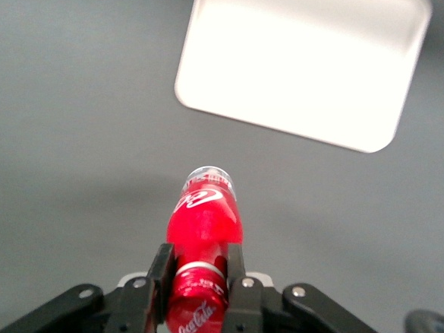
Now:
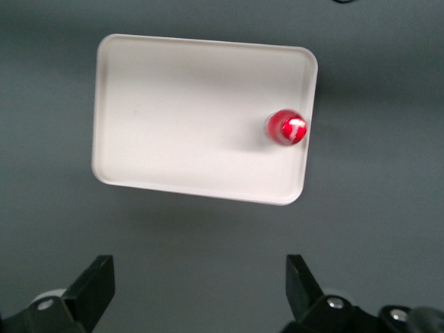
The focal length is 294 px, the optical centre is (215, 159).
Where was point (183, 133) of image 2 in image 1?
[280, 66]
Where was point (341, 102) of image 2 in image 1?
[441, 61]
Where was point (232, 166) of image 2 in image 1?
[324, 109]
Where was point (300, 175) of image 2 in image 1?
[389, 127]
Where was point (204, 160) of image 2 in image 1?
[296, 97]
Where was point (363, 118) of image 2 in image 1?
out of view
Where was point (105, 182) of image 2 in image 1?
[185, 105]
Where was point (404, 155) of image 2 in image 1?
out of view
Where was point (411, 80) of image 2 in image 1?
out of view
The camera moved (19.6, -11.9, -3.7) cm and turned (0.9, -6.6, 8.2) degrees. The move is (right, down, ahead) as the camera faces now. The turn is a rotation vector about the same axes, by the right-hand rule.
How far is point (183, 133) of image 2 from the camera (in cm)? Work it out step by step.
In image 1: (280, 66)
Lens distortion: small
Corrected for the turn = (280, 66) rotated by (-0.9, 6.6, -8.2) degrees = (302, 57)
Parallax in x = 302 − 183 = 119 px
Pixels from centre = 302 − 215 = 87 px
Depth = (focal length × move right − pixels from centre × move ahead) ÷ parallax = (294 × 19.6 − 87 × (-3.7)) ÷ 119 = (5762.4 − (-321.9)) ÷ 119 = 6084.3 ÷ 119 = 51.1 cm
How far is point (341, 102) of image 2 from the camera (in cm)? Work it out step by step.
In image 1: (441, 61)
Lens distortion: small
Corrected for the turn = (441, 61) rotated by (-0.9, 6.6, -8.2) degrees = (480, 20)
Parallax in x = 480 − 341 = 139 px
Pixels from centre = 480 − 215 = 265 px
Depth = (focal length × move right − pixels from centre × move ahead) ÷ parallax = (294 × 19.6 − 265 × (-3.7)) ÷ 139 = (5762.4 − (-980.5)) ÷ 139 = 6742.9 ÷ 139 = 48.5 cm
